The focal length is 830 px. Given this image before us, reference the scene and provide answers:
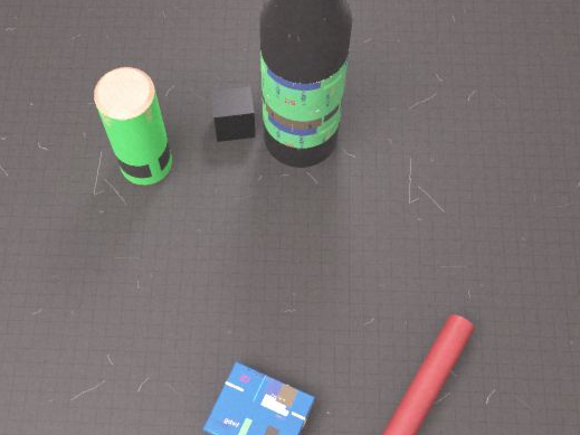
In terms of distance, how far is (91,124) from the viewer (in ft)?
2.834

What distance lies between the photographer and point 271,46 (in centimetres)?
68.2

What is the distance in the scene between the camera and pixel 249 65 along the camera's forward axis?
0.895 meters

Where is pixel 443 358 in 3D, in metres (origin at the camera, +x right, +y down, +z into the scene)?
(0.135, 0.125, 0.739)

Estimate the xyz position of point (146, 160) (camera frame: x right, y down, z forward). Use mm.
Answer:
(-136, -54, 788)

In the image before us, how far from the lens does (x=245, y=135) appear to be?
0.853 meters

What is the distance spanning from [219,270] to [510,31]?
40.8 cm

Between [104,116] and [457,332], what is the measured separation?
14.42 inches

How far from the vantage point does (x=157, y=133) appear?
765 millimetres

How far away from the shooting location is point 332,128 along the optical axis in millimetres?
801

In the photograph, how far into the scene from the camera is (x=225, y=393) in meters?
0.720

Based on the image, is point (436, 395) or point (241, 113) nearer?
point (436, 395)

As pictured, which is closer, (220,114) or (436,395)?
(436,395)

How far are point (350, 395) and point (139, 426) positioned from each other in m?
0.193

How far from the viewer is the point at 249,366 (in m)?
0.760

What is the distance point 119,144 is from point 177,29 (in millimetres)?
208

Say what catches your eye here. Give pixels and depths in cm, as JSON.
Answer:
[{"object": "bottle", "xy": [304, 54], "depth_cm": 67.3}, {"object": "box", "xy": [259, 416], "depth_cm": 71.2}, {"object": "can", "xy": [134, 124], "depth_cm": 72.7}, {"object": "block", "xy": [234, 114], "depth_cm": 81.5}]

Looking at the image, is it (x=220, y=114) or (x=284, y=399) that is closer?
(x=284, y=399)
